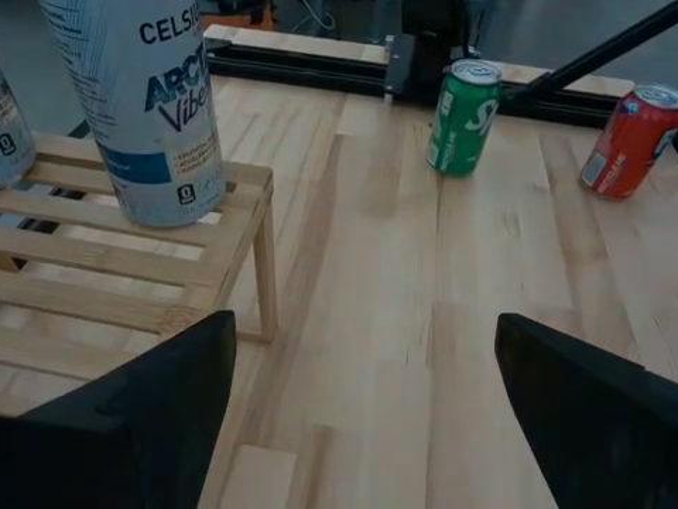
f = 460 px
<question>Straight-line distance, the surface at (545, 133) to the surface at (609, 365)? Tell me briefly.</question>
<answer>Looks like 26.0in.</answer>
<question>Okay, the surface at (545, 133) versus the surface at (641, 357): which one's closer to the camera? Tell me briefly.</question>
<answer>The surface at (641, 357), by the look of it.</answer>
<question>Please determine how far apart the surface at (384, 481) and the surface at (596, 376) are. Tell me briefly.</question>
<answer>~11.0in</answer>
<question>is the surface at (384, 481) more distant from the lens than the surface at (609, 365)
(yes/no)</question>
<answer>yes</answer>
